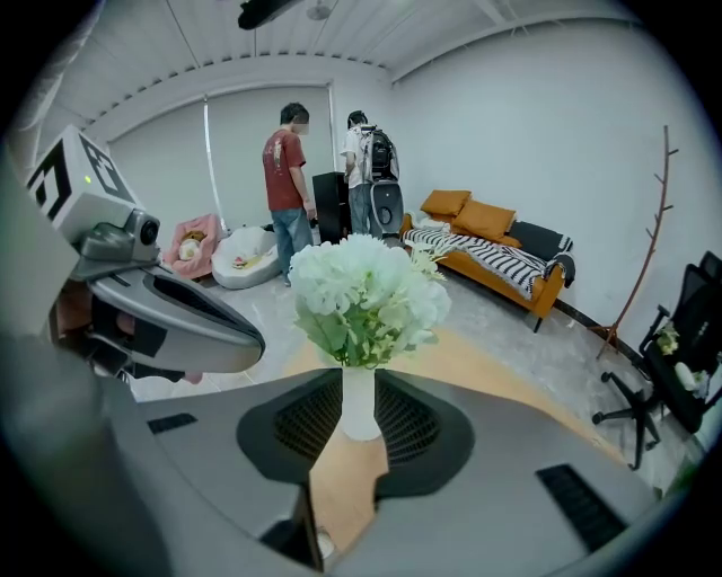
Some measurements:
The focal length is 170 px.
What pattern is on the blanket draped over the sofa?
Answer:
Black and white stripes
Could you estimate how far the orange sofa at (511, 293) is from the camera? I need it in m. Format: JSON
Answer:
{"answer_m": 0.99}
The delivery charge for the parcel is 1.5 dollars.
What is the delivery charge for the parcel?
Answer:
1.5 dollars
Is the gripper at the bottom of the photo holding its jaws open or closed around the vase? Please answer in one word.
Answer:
Closed
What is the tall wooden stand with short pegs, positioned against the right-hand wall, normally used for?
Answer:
It is normally used for hanging coats, hats and bags.
What is the depth value of pixel (276, 196)? I need it in m. Format: JSON
Answer:
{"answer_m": 1.25}
